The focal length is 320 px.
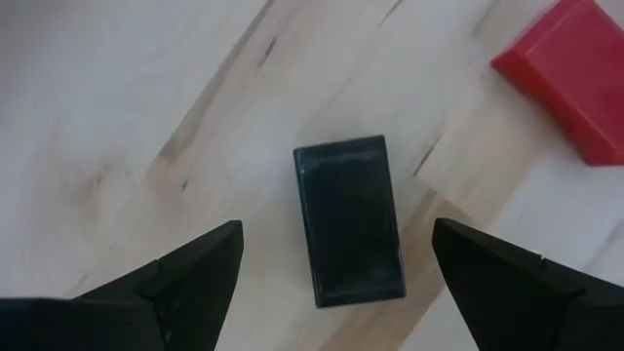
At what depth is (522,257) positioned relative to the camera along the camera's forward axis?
75 mm

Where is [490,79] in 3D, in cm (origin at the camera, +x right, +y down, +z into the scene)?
(7.8, -4.4, 13.7)

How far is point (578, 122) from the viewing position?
0.126 meters

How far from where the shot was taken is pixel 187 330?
0.225 feet

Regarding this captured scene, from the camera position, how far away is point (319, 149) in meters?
0.123

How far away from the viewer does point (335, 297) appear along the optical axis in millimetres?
124

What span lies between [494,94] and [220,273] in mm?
133

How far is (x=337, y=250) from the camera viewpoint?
0.403 ft

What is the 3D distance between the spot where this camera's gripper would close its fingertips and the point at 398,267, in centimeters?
3.0

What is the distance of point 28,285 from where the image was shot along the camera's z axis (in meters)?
0.141

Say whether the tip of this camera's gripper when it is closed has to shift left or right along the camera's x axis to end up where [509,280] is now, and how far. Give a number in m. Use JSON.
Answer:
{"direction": "right", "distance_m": 0.035}

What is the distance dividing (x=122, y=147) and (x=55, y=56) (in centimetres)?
5.1

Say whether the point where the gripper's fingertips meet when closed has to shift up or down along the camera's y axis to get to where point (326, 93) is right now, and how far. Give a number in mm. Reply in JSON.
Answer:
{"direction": "up", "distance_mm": 57}

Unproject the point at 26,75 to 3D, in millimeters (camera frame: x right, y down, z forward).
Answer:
(-128, -46, 140)

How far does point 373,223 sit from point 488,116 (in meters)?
0.072

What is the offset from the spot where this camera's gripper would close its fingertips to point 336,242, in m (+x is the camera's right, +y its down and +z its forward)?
(-0.001, 0.006, 0.013)

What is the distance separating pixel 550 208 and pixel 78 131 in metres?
0.213

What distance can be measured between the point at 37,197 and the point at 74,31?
0.076 m

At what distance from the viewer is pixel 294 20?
13.8 centimetres

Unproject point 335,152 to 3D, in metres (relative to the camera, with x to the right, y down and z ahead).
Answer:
(0.008, -0.010, 0.123)

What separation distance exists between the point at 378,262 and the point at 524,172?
7.8 centimetres

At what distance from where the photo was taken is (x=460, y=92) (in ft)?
0.452
